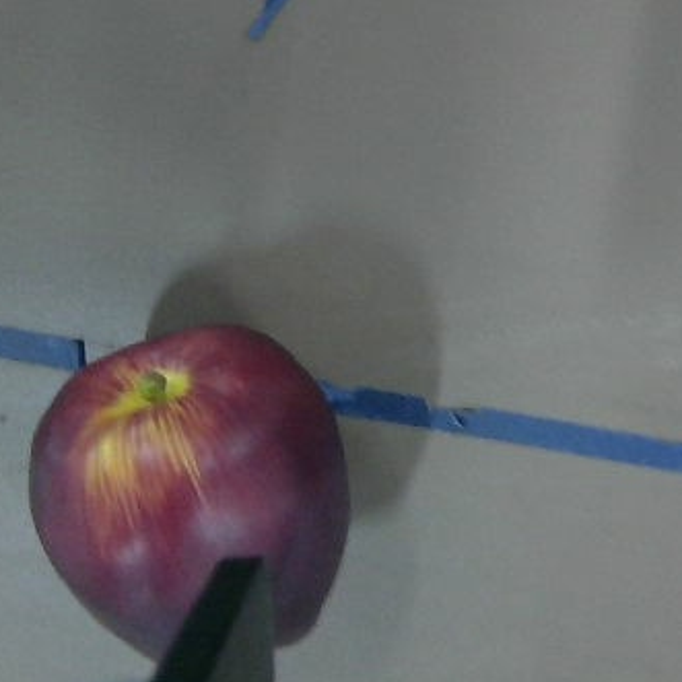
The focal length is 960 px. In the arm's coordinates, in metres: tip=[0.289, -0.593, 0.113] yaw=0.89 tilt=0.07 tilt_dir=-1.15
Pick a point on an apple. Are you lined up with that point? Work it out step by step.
Apple: at (184, 454)
Where the gripper would land: (539, 358)
Gap right in the image ≈ -0.083 m
Gap up in the image ≈ -0.003 m
Image right, in the arm's axes = (cos(yaw), sin(yaw)) = (cos(0.89), sin(0.89)) = (0.629, 0.777)
Image up, in the arm's axes = (-sin(yaw), cos(yaw)) = (-0.777, 0.629)
Move = gap right * image right + gap up * image up = -0.083 * (0.629, 0.777) + (-0.003) * (-0.777, 0.629) = (-0.050, -0.066) m
New position = tip + move = (0.289, -0.593) + (-0.050, -0.066) = (0.239, -0.659) m
Distance to move = sqrt((-0.050)^2 + (-0.066)^2) = 0.083 m
Lined up (within 0.02 m)? 0.083 >= 0.02, so no
